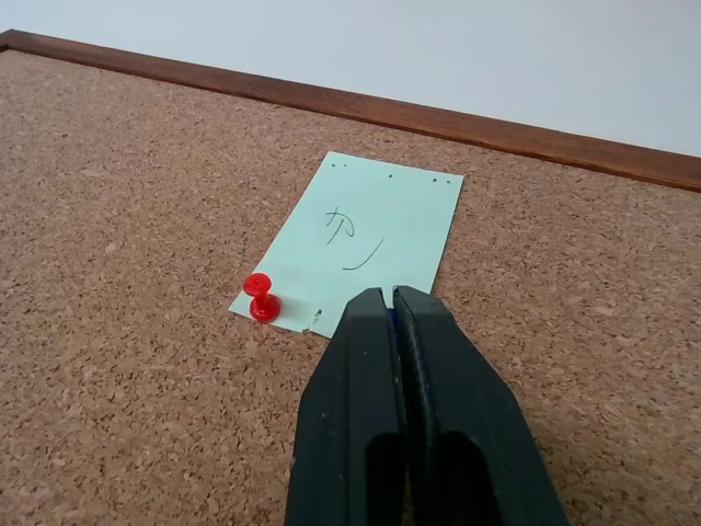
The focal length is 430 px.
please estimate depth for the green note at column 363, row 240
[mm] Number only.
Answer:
134
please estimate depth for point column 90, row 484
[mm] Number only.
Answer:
89
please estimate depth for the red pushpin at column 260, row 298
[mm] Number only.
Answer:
110
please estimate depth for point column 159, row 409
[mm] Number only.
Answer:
100
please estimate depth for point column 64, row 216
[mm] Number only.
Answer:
145
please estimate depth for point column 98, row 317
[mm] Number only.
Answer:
117
